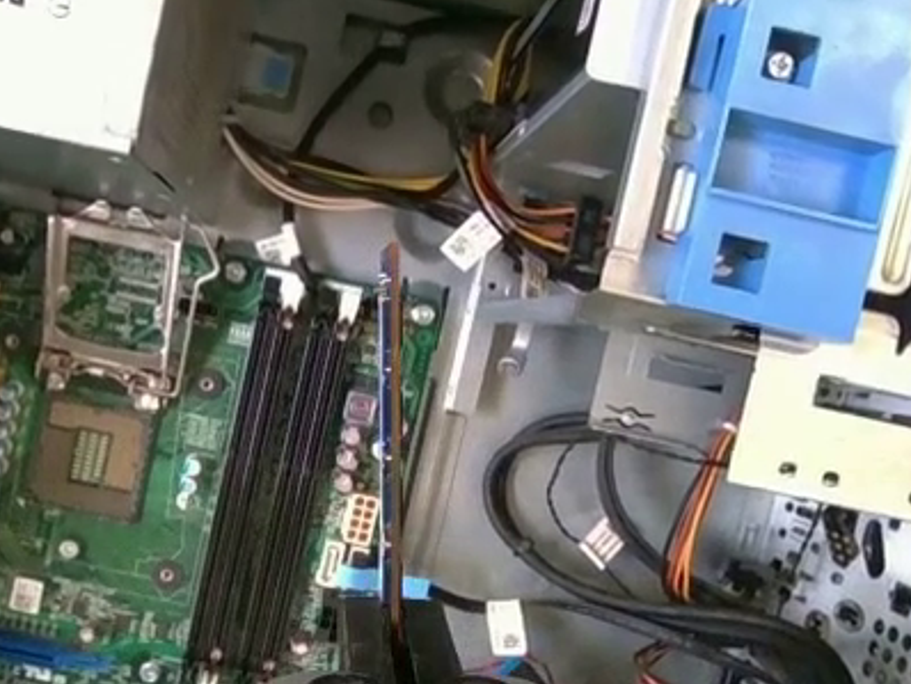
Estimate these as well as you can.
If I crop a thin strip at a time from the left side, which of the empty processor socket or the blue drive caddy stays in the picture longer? the blue drive caddy
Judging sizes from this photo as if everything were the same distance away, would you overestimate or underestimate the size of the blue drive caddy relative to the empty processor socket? overestimate
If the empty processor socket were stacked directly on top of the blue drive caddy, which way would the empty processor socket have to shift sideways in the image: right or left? right
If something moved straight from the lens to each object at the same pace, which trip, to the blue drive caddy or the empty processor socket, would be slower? the empty processor socket
